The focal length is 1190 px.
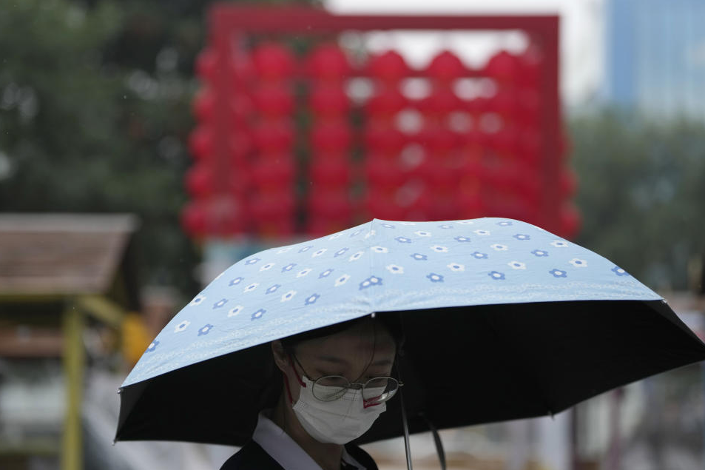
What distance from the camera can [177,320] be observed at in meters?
2.78

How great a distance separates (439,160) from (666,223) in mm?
34300

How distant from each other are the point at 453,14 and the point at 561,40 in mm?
1046

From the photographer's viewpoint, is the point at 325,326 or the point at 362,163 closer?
the point at 325,326

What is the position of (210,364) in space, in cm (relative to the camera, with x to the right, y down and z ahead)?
(-37, 33, 307)

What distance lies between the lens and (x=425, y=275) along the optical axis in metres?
2.49

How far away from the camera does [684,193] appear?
45262 millimetres

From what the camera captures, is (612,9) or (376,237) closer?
(376,237)

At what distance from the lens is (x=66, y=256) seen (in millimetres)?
8576

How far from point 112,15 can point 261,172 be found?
49.3ft

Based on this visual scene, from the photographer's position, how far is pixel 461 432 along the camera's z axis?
48.9 ft

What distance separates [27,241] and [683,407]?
6.55m

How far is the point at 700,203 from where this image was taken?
45263 millimetres

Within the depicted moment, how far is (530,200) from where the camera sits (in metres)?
11.0

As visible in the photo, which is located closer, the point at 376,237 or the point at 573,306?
the point at 376,237

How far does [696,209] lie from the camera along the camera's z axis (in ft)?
146

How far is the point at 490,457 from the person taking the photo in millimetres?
13704

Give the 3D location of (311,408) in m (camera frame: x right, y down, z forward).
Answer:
(-0.09, 0.38, 2.63)

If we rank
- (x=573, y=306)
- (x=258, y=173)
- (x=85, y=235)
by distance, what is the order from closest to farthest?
(x=573, y=306) → (x=85, y=235) → (x=258, y=173)

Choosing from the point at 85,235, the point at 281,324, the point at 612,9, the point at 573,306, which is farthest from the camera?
the point at 612,9

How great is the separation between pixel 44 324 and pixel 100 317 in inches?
64.7

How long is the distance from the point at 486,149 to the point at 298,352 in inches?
340

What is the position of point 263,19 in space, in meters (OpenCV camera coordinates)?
(-0.80, -1.95, 10.77)
